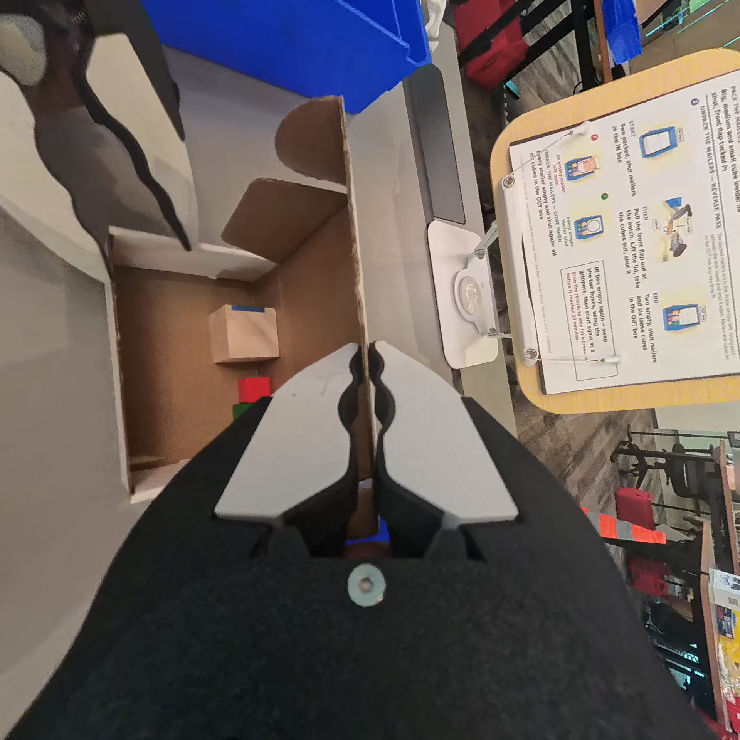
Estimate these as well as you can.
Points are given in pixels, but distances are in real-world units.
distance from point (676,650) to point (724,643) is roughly 240.2 cm
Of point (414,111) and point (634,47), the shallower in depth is point (414,111).
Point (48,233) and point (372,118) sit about 39.7 cm from each other.
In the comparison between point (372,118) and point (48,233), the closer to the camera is point (48,233).
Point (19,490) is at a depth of 17.8 cm.
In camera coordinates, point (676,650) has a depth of 338.9 cm.
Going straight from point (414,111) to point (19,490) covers 59.6 cm.
